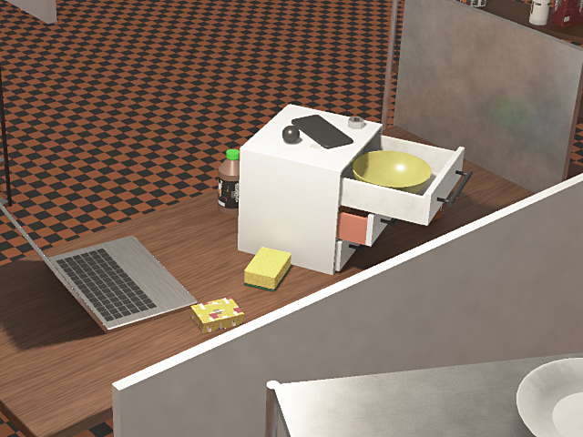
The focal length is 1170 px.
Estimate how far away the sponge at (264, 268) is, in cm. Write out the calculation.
True span ≈ 8.8 cm
Opposite edges: (248, 265), (286, 273)
Span in pixels = √((286 − 248)² + (273 − 265)²) = 39 px
Depth = focal length × true span / span in pixels = 1170 × 8.8 / 39 = 264.0 cm
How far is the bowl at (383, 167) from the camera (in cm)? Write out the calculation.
True span ≈ 16.8 cm
Opposite edges: (353, 160), (429, 178)
Span in pixels = √((429 − 353)² + (178 − 160)²) = 78 px
Depth = focal length × true span / span in pixels = 1170 × 16.8 / 78 = 252.0 cm
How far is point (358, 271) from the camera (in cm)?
259.0
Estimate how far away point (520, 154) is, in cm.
295.0
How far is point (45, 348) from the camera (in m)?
2.294
